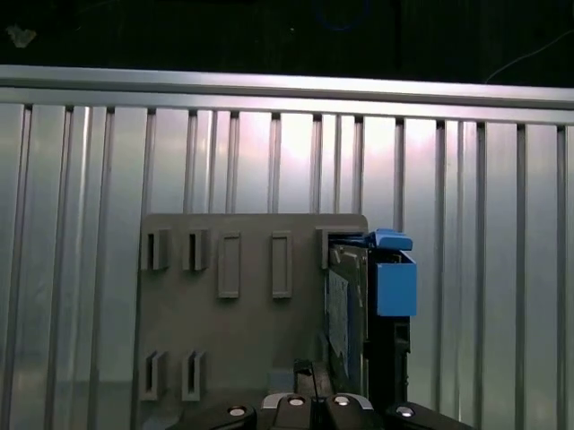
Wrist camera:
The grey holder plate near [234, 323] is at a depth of 321 millimetres.
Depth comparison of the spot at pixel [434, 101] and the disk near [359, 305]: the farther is the spot at pixel [434, 101].
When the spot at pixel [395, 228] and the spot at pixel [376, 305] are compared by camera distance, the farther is the spot at pixel [395, 228].
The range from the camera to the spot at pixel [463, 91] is 341 millimetres.
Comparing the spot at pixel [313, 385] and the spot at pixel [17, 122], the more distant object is the spot at pixel [17, 122].
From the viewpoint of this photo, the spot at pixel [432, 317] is 332 millimetres away.
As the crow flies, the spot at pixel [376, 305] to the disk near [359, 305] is 14 millimetres.
